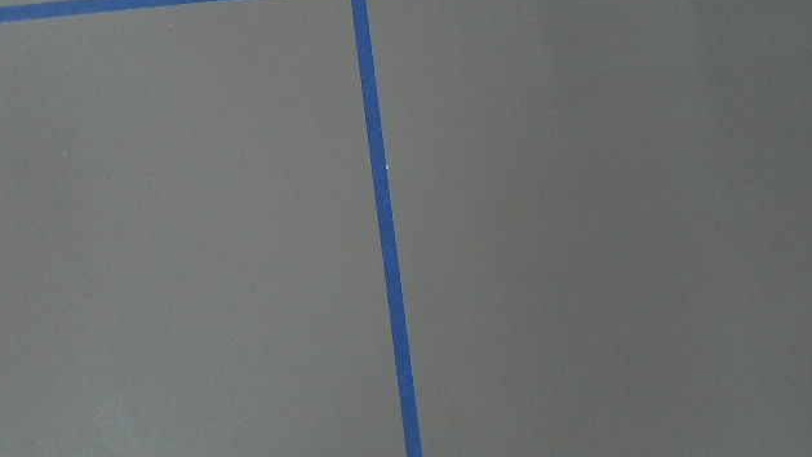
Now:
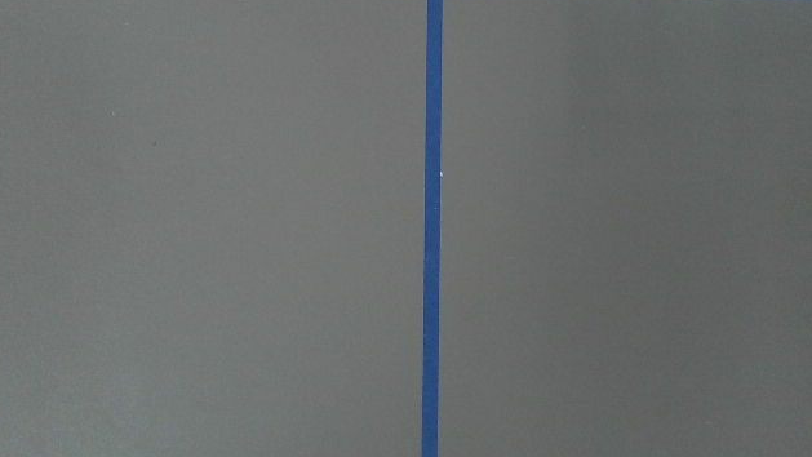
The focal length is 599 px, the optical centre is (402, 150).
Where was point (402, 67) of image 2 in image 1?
[336, 71]
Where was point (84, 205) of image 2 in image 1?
[49, 244]
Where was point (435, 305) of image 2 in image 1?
[398, 292]
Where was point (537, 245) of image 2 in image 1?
[488, 223]
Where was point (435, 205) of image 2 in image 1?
[386, 198]
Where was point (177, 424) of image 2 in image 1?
[166, 440]
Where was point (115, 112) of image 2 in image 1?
[67, 152]
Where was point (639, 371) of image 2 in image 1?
[601, 328]
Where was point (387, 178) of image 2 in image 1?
[336, 179]
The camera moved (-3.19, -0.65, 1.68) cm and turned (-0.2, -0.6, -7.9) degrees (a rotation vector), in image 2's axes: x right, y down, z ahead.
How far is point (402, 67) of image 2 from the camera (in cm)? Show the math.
Match in image 1: (336, 71)
Lens distortion: small
With the camera's turn undone = (336, 71) rotated by (0.2, 0.6, 7.9) degrees = (354, 61)
Parallax in x = 354 - 402 = -48 px
Pixels from centre = 354 - 402 = -48 px
Depth = (focal length × move right - pixels from centre × move ahead) / parallax = (599 × (-3.19) - (-48) × 1.68) / (-48) = (-1910.81 - (-80.64)) / (-48) = -1830.17 / (-48) = 38.1 cm
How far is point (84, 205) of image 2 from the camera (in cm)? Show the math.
Match in image 1: (49, 244)
Lens distortion: small
With the camera's turn undone = (49, 244) rotated by (0.2, 0.6, 7.9) degrees = (48, 193)
Parallax in x = 48 - 84 = -36 px
Pixels from centre = 48 - 402 = -354 px
Depth = (focal length × move right - pixels from centre × move ahead) / parallax = (599 × (-3.19) - (-354) × 1.68) / (-36) = (-1910.81 - (-594.72)) / (-36) = -1316.09 / (-36) = 36.6 cm
